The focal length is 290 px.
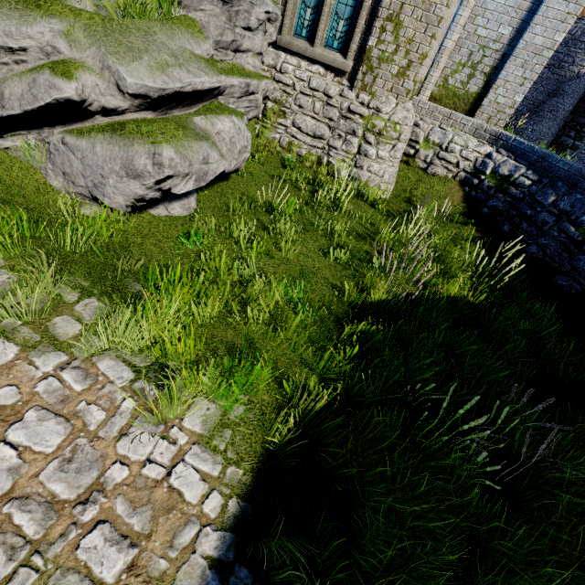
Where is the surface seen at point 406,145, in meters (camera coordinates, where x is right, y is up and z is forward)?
(3.67, 4.73, 9.43)

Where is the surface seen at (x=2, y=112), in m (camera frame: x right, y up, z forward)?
(-4.07, 2.52, 4.11)

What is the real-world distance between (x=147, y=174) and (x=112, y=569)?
4.47 m

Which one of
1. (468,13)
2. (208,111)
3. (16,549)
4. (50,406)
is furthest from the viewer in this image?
(468,13)

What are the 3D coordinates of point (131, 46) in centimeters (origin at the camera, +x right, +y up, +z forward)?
(-227, 347, 412)

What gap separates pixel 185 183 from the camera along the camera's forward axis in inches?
186

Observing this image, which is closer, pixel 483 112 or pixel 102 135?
pixel 102 135

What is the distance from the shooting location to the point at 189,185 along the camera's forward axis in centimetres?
475

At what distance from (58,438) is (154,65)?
4.82 meters

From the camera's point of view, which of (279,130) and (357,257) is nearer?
(357,257)

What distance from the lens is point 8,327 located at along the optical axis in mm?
3023

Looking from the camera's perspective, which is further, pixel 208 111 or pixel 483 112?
pixel 483 112

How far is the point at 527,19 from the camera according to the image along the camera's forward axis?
8.43 m

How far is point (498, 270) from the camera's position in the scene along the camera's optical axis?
7.58m

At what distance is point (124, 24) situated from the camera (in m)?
4.18

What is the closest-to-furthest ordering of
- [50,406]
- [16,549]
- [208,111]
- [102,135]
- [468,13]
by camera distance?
[16,549] → [50,406] → [102,135] → [208,111] → [468,13]

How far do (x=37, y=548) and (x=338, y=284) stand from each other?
4.79m

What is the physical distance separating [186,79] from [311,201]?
159 inches

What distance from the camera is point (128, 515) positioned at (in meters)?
2.35

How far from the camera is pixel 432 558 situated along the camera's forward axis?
253 cm

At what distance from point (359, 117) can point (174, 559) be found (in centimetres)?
991

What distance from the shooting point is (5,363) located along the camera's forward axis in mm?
2795

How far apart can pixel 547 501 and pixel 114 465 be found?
4.49 meters
